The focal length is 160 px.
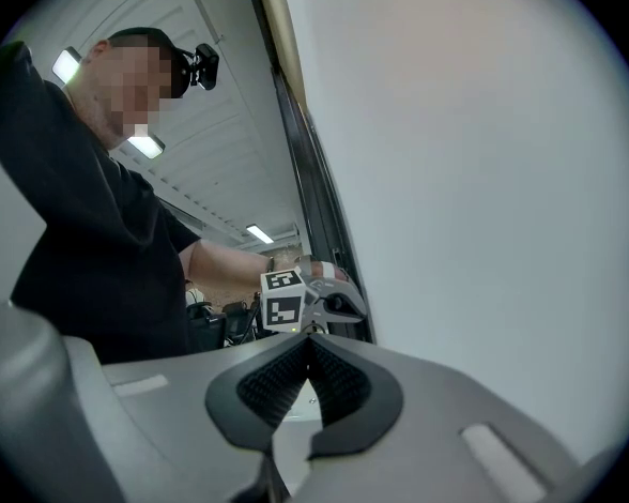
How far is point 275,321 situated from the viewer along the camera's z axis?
0.729 ft

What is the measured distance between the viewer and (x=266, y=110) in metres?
1.169

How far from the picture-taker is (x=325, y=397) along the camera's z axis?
76 millimetres

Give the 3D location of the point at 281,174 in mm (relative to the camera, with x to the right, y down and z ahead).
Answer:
(-421, -1004, 1991)

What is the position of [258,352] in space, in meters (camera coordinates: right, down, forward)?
(-0.029, 0.053, 0.073)

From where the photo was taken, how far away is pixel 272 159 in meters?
1.743

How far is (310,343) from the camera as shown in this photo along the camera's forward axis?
9.3 cm

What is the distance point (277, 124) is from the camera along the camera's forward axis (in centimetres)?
132.0

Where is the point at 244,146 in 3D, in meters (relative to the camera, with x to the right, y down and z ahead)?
(-0.769, -1.183, 1.545)

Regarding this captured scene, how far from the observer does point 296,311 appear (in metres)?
0.226

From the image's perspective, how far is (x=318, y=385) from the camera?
0.283 ft

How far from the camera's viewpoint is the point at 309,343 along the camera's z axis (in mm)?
93
